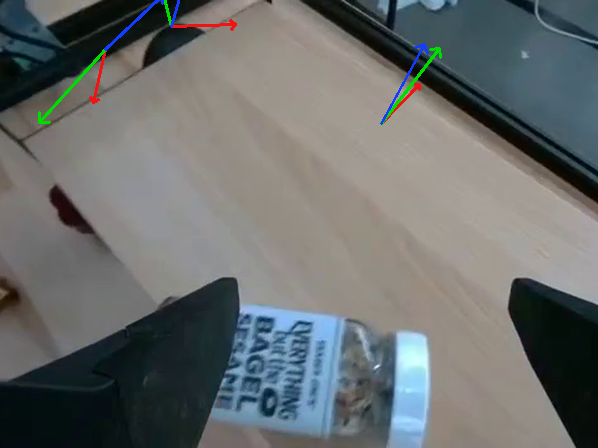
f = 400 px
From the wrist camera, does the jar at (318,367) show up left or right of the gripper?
Left.

